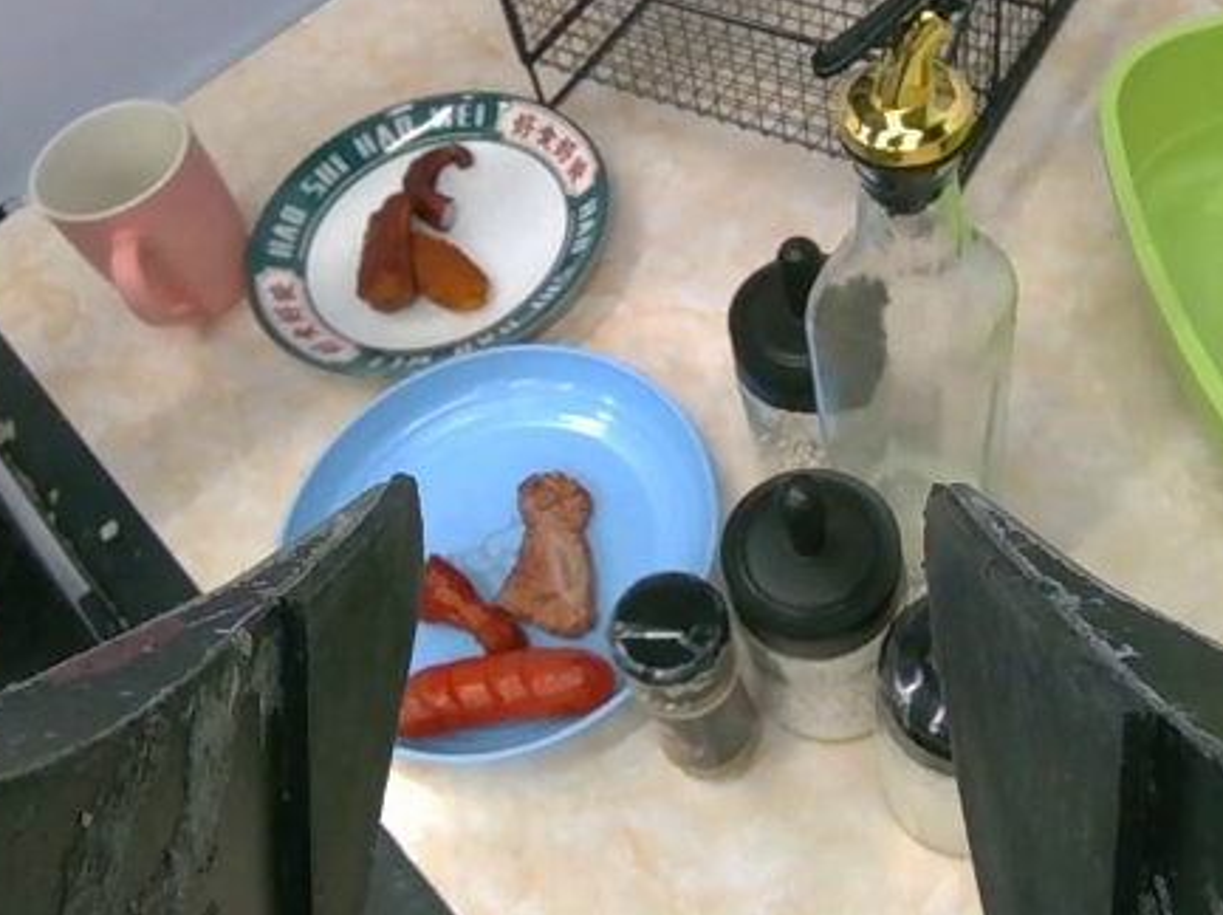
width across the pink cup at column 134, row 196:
7.6 cm
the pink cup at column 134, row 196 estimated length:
12.0 cm
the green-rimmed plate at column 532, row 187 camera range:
67.6 cm
